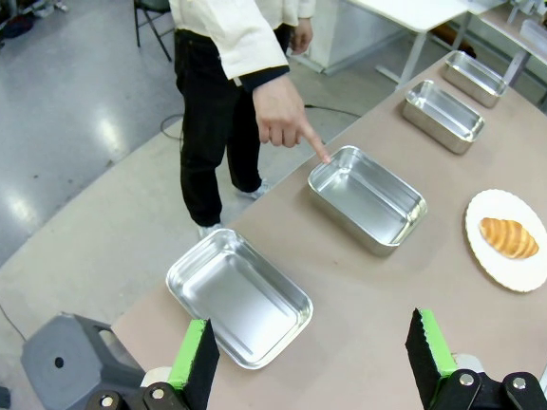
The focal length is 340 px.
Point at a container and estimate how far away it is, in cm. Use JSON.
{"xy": [363, 196], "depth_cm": 60.1}
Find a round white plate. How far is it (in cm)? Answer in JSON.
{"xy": [523, 275], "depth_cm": 53.7}
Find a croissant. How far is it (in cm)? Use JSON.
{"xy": [508, 236], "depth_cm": 54.4}
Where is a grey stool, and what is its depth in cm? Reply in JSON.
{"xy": [69, 363], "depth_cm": 81.3}
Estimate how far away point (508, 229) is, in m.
0.547
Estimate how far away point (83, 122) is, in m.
1.859
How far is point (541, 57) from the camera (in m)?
1.078
